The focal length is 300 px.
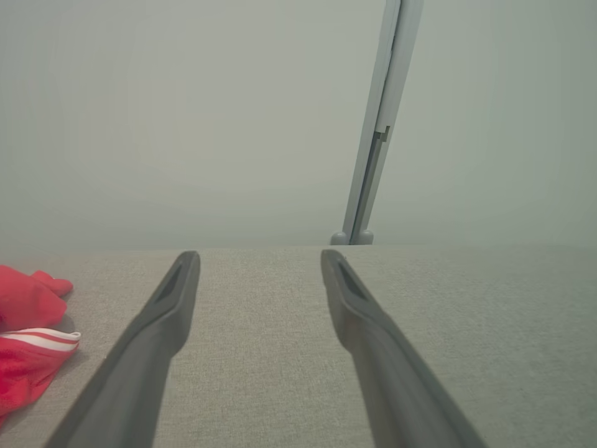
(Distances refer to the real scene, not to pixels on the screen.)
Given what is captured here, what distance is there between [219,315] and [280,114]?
18.16 inches

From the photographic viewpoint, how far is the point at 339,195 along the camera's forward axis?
2.471ft

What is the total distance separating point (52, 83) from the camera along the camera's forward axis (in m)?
0.499

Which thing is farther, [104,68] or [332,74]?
[332,74]

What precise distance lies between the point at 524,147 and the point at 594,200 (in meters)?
0.343

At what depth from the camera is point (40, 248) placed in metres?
0.610

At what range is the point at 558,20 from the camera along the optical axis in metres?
0.684

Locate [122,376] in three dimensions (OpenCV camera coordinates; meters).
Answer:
(-0.037, 0.032, 0.059)

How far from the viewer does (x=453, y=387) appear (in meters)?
0.260

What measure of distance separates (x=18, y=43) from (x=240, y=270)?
547 millimetres

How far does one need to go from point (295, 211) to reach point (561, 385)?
551 millimetres

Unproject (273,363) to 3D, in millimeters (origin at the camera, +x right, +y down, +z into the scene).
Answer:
(-22, 123, 260)

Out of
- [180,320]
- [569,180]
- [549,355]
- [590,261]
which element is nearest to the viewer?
[180,320]

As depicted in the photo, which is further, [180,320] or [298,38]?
[298,38]

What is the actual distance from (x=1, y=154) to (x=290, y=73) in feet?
1.908

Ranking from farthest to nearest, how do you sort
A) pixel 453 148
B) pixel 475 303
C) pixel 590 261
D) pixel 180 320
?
1. pixel 453 148
2. pixel 590 261
3. pixel 475 303
4. pixel 180 320

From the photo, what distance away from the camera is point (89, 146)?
55.9cm

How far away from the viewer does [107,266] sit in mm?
371

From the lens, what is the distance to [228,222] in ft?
2.322

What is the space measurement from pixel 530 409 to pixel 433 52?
2.148 ft

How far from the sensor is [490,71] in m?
0.705

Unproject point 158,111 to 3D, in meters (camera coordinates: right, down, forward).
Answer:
(-0.269, -0.217, 0.570)

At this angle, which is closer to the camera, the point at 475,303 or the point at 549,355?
the point at 549,355
